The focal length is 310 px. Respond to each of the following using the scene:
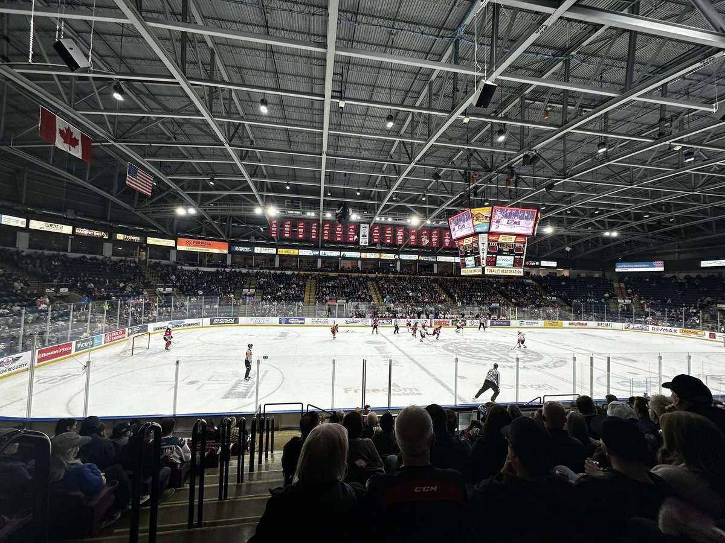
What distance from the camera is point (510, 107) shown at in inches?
530

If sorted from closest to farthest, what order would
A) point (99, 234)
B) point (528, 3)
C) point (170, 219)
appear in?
point (528, 3)
point (99, 234)
point (170, 219)

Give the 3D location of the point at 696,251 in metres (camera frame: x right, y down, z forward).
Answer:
(40.55, -2.45, 37.84)

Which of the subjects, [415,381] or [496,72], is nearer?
[496,72]

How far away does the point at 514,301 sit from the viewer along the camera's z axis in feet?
127

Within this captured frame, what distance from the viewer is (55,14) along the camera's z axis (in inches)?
295

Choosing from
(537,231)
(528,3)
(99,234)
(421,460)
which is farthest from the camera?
(537,231)

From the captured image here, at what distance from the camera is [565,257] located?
46.4m

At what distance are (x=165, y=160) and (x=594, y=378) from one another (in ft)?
77.7

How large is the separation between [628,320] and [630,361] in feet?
63.7

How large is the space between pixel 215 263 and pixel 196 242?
521 cm

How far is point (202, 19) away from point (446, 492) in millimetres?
13287

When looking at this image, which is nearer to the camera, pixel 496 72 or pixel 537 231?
pixel 496 72

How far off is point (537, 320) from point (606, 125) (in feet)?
70.0

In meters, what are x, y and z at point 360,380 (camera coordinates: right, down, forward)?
(-0.08, 3.97, 11.35)

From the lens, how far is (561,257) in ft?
153

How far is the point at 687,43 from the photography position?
10.3 m

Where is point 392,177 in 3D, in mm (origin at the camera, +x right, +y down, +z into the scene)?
(1824, -5765, 19031)

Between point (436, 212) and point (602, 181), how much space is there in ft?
37.3

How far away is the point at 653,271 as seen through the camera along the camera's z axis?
43.2 m

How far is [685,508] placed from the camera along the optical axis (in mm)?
1649

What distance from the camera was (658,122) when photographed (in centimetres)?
1359
